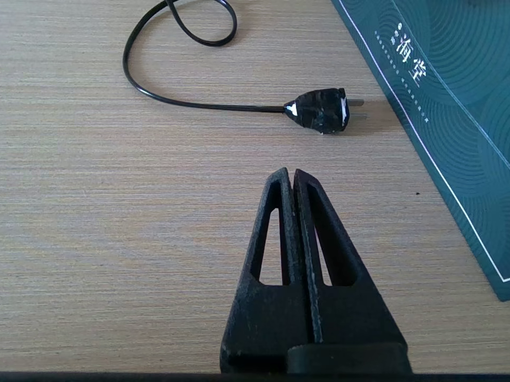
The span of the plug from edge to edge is 3.6cm.
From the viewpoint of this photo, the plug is 23.0cm away.
